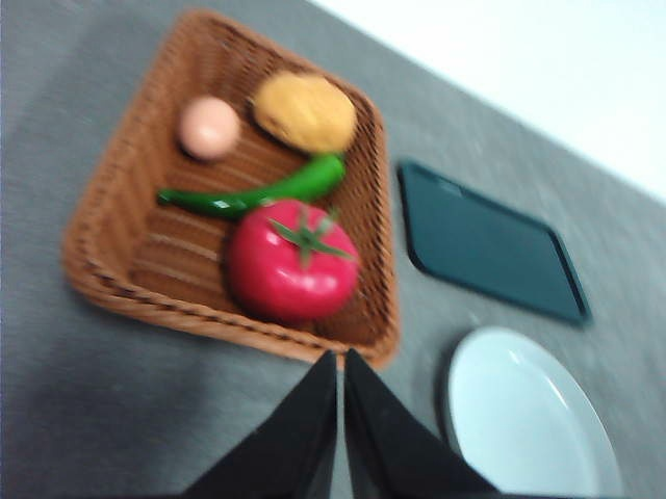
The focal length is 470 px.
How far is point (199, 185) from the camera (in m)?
0.354
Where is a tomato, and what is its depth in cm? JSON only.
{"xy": [293, 261], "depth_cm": 27.4}
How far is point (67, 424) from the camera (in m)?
0.236
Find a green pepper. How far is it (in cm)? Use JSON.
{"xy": [255, 191], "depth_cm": 34.6}
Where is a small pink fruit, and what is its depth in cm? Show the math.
Pixel: (209, 127)
Edges: (209, 98), (209, 159)
Size in pixels = 159 - 98 = 61 px
Physical size ≈ 4.5 cm
Depth = focal length × physical size / size in pixels = 470 × 4.5 / 61 = 34.7 cm
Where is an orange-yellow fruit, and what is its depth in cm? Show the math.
Pixel: (304, 110)
Edges: (261, 83), (353, 141)
Size in pixels = √((353 - 261)² + (141 - 83)²) = 109 px
Physical size ≈ 9.2 cm
Depth = focal length × physical size / size in pixels = 470 × 9.2 / 109 = 39.7 cm
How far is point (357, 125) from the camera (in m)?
0.448
